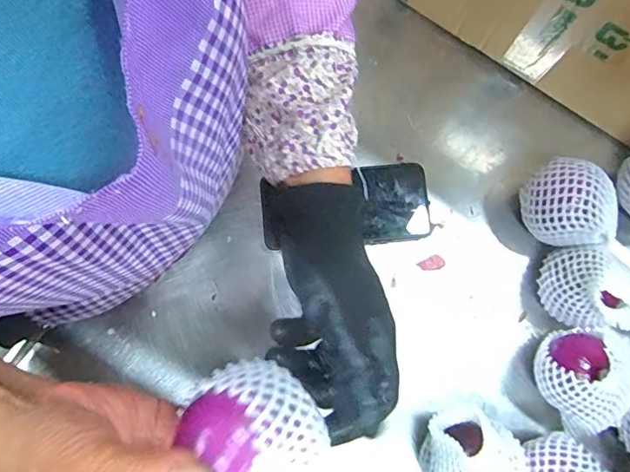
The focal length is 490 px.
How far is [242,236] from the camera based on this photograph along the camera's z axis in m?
0.491

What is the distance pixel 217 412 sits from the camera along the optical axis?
0.848ft

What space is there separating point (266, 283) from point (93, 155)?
11.38 inches

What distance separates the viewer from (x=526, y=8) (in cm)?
43.1

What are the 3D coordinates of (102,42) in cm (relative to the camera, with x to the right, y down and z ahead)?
(-7.9, -7.2, 18.3)

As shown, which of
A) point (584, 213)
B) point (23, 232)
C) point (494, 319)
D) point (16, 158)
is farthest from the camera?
point (494, 319)

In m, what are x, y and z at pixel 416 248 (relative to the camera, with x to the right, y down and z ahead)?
(0.104, 0.013, 0.495)

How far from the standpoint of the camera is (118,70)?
195 millimetres

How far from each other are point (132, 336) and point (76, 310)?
0.250ft

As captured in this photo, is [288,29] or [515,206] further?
[515,206]

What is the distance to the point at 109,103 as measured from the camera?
20.2cm

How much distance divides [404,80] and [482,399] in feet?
1.111

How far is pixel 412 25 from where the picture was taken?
539mm

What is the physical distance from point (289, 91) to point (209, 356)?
281mm

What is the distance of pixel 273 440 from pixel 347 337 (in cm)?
6.7

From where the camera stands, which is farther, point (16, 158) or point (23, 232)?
point (23, 232)

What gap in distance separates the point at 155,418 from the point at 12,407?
80 mm

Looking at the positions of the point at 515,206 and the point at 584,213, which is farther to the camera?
the point at 515,206

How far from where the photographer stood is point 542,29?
43.9 cm

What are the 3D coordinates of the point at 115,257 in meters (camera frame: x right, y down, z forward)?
(-0.116, 0.012, 0.284)

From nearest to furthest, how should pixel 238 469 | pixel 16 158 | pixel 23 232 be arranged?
1. pixel 16 158
2. pixel 23 232
3. pixel 238 469

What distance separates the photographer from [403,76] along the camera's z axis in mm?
527

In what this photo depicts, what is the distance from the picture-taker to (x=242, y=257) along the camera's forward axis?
489 millimetres
